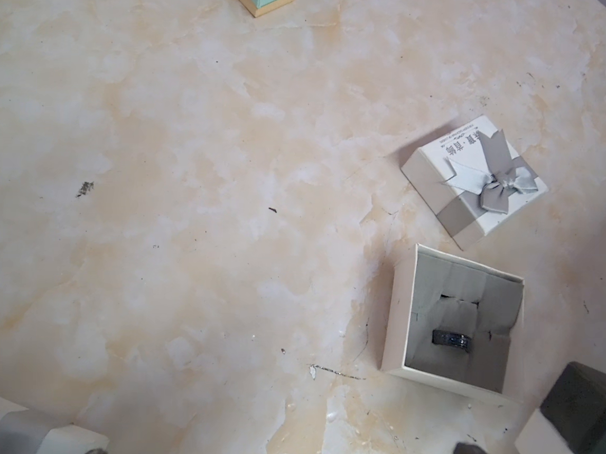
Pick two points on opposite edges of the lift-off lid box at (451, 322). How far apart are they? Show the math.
Actual span ≈ 7.5 cm
Endpoints: (441, 388), (462, 258)
Apparent span = √((462 − 441)² + (388 − 258)²) = 132 px
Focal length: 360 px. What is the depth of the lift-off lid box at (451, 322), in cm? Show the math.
Depth = focal length × actual span / apparent span = 360 × 7.5 / 132 = 20.5 cm
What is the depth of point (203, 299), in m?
0.217
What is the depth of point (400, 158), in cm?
28.1
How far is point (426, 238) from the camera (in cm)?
26.1
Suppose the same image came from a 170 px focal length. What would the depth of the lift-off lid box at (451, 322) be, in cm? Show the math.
Depth = focal length × actual span / apparent span = 170 × 7.5 / 132 = 9.7 cm
